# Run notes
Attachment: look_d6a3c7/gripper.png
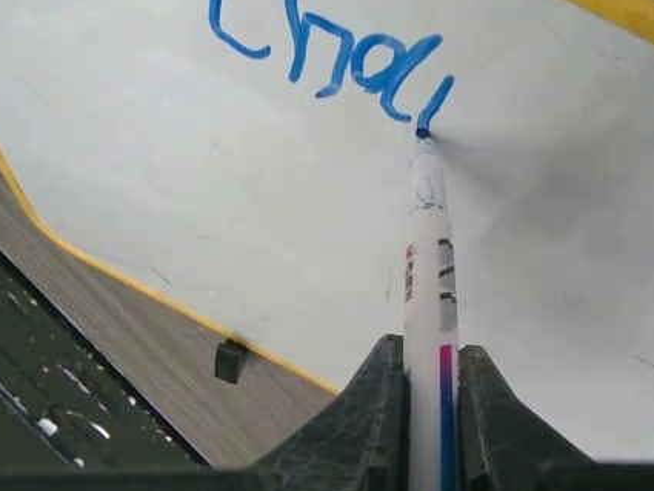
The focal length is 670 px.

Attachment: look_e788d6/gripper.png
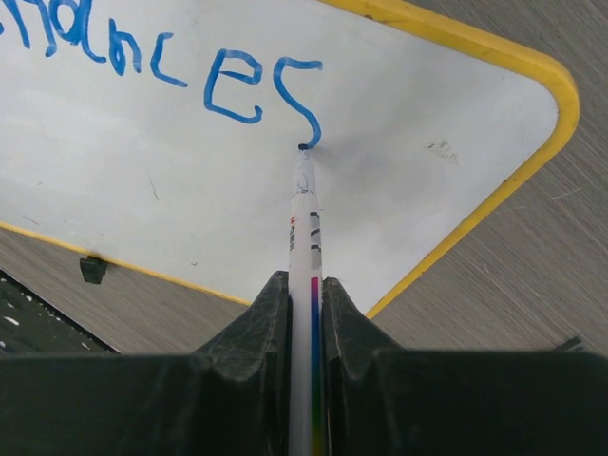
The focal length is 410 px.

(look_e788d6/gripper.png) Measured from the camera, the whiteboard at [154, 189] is 23.0 cm away.
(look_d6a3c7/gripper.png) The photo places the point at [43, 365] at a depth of 43.2 cm.
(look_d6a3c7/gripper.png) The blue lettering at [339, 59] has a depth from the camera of 16.7 cm.
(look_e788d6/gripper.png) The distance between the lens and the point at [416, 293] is 38.2 cm.
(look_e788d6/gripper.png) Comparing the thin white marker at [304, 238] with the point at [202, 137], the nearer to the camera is the thin white marker at [304, 238].
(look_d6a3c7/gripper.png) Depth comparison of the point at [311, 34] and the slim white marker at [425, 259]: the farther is the point at [311, 34].
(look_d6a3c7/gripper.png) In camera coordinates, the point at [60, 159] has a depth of 28.9 cm.
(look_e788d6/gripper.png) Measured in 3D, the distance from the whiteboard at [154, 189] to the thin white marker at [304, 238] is 13.3 cm.
